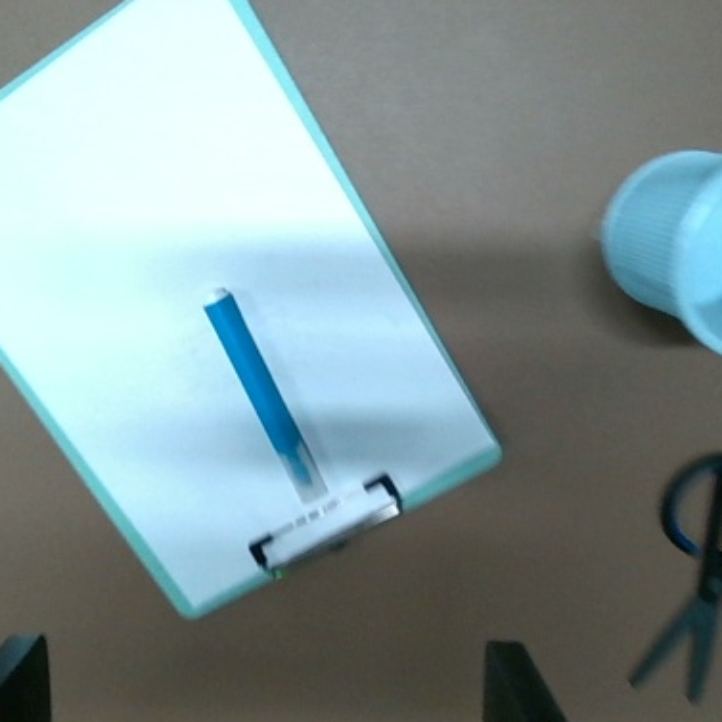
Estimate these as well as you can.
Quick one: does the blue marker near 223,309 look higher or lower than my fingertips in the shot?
Higher
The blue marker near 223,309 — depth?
Approx. 39.4 centimeters
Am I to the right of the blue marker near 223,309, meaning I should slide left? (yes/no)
Yes
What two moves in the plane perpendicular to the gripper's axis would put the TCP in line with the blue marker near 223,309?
4.0 centimeters left / 7.5 centimeters up
